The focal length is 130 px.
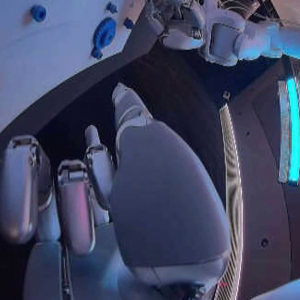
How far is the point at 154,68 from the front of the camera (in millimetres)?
1438

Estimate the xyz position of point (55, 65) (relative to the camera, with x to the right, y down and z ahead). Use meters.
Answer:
(-0.151, -0.114, 0.147)

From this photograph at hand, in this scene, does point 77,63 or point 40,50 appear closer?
point 40,50

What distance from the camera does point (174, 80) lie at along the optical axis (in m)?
1.63

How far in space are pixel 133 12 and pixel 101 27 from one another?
127 mm

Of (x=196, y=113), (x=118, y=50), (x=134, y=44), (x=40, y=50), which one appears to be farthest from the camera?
(x=196, y=113)

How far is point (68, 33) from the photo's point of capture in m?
0.13

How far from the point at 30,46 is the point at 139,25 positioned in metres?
0.36

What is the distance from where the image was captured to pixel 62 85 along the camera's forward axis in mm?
211

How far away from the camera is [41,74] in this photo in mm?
128

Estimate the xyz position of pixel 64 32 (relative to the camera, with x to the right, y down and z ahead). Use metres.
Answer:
(-0.116, -0.138, 0.118)

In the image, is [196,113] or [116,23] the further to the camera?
[196,113]

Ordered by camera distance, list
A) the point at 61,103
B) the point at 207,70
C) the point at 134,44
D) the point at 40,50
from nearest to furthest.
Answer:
the point at 40,50
the point at 61,103
the point at 134,44
the point at 207,70

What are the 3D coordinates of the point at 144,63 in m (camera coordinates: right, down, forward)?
(-0.039, -0.835, 1.370)

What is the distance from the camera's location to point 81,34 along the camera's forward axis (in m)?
0.16

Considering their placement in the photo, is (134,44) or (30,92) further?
(134,44)

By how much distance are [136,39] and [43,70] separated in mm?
386

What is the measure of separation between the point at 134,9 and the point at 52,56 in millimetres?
231

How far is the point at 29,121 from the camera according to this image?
16.6 cm

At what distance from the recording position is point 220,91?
2.30 metres

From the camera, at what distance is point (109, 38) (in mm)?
216

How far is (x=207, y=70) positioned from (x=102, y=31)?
2621 mm

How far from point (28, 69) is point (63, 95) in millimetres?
149
